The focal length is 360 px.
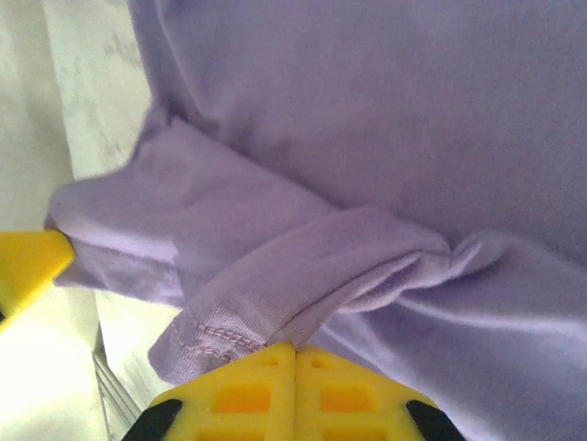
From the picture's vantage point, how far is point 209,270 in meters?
0.14

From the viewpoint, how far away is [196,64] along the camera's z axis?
6.86 inches

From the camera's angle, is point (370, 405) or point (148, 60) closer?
point (370, 405)

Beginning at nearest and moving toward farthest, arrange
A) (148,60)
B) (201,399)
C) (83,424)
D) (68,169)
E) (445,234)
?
1. (201,399)
2. (445,234)
3. (148,60)
4. (68,169)
5. (83,424)

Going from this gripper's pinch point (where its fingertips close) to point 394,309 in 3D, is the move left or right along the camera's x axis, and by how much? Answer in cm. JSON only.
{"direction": "right", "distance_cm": 3.4}

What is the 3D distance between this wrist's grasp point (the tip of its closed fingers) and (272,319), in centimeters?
1.3

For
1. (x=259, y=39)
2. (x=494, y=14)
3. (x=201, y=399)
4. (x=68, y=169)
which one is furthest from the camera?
(x=68, y=169)

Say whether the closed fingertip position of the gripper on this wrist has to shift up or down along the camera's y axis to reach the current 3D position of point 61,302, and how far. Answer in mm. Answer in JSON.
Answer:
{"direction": "down", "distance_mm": 69}

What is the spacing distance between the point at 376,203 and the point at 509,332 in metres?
0.06

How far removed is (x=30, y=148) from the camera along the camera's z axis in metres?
0.41

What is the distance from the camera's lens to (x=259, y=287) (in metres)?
0.10

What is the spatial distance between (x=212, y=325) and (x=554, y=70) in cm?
10.8

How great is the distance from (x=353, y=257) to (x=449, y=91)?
0.05 m

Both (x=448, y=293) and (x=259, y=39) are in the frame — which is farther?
(x=259, y=39)

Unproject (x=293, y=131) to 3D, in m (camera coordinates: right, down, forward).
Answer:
(0.000, -0.037, 0.146)

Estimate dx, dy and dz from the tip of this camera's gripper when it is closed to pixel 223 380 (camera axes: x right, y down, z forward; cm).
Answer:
(-1.4, -0.5, -2.2)

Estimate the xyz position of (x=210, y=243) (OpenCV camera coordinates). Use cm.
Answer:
(-3.2, 0.8, 13.8)

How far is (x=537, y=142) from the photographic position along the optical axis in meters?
0.09

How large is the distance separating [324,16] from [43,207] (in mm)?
436

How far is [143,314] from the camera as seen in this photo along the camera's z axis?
0.33 metres

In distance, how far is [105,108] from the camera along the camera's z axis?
283 millimetres

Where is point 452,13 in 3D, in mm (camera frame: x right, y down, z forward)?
(42, -56, 95)

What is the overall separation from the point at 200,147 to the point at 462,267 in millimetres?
119

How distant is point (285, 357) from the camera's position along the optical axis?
8.1 centimetres

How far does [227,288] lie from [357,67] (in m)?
0.08

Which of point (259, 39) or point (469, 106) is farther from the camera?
point (259, 39)

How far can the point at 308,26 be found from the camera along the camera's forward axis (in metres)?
0.13
